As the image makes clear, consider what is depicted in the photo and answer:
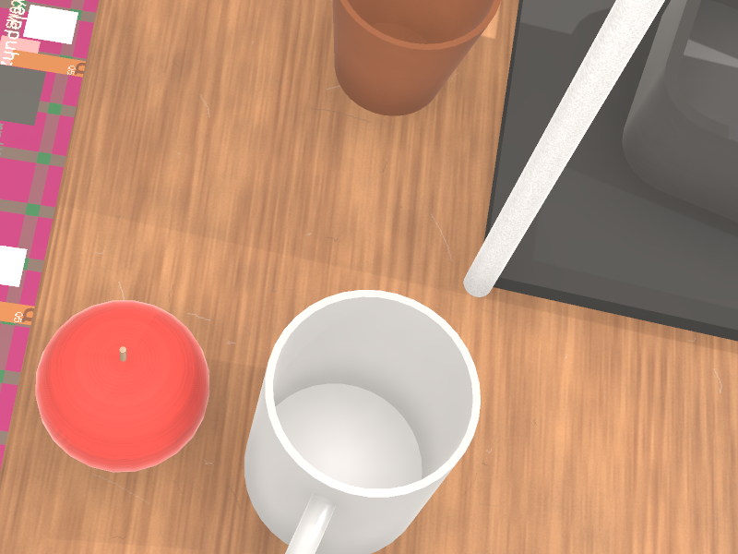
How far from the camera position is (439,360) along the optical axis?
1.795 feet

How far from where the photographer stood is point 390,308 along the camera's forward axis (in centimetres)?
53.6

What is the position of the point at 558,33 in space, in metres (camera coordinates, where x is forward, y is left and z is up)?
(0.704, -0.097, 0.124)

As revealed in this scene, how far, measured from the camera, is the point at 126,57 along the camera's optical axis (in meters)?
0.67

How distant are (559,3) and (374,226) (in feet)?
0.53

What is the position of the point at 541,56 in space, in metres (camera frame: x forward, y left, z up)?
(0.697, -0.087, 0.111)

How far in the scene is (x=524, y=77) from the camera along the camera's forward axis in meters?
0.69

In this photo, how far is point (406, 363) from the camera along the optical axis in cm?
57.3

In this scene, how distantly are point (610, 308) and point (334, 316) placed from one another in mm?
172

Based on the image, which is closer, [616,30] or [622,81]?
[616,30]

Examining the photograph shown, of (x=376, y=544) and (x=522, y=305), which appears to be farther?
(x=522, y=305)

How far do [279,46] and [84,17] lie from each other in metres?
0.75

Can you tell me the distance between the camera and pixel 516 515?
610 millimetres

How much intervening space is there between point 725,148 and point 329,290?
0.19m

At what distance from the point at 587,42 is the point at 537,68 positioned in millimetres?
33

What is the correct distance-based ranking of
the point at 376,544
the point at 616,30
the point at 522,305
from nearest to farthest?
the point at 616,30, the point at 376,544, the point at 522,305

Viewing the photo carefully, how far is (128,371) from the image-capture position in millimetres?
541

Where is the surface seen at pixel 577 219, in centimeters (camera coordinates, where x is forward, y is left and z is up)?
(66.2, -10.0, 2.8)

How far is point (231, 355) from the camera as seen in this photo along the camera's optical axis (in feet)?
2.03

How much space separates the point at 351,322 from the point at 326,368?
2.08 inches

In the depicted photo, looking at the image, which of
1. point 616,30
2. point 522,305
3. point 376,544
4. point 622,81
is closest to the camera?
point 616,30

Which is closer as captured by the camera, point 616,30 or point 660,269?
point 616,30

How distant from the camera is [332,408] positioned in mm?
613
